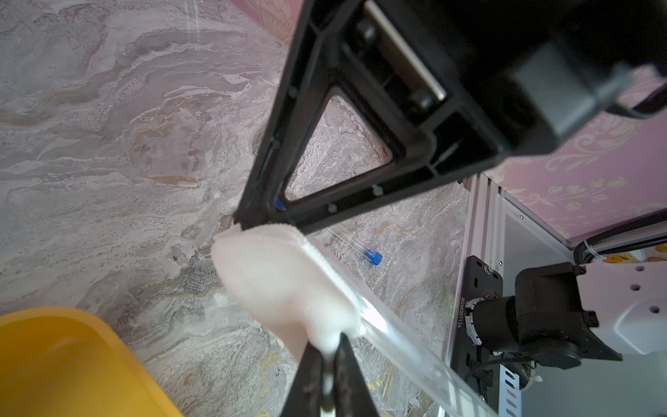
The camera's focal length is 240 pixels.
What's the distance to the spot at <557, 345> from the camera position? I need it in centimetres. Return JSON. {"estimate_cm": 24.0}
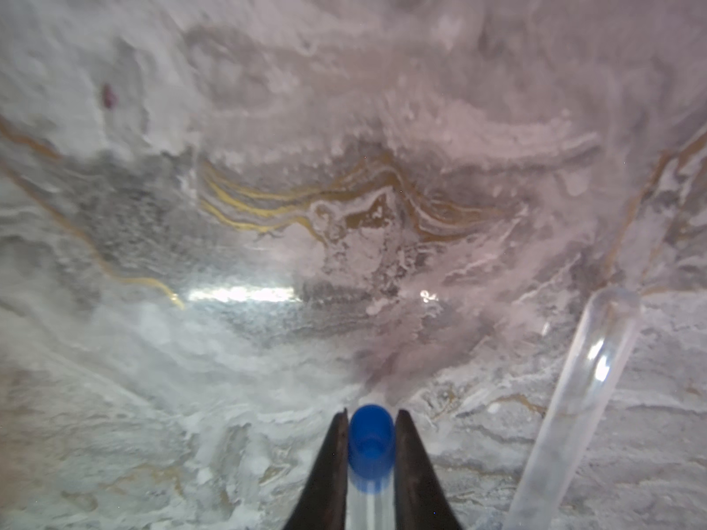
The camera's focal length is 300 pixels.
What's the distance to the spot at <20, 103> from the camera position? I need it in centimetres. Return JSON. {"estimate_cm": 7.3}
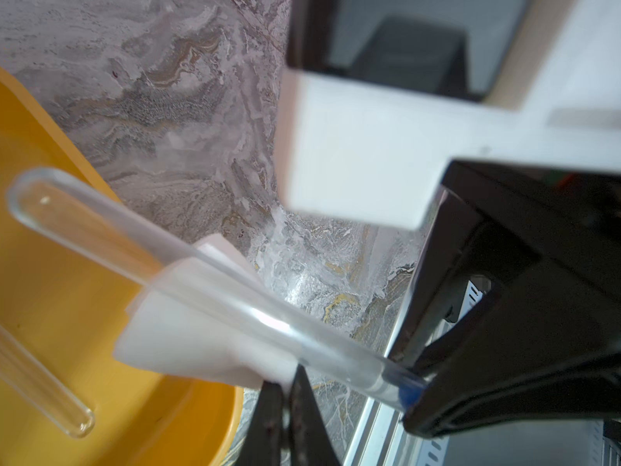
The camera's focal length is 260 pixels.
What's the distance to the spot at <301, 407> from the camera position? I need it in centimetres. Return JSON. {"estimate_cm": 7.3}
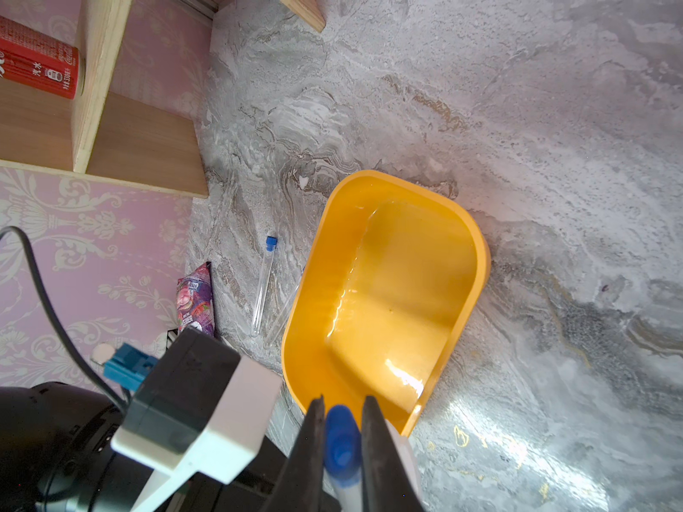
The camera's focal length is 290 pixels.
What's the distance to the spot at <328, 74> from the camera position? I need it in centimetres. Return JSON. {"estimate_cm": 38.8}
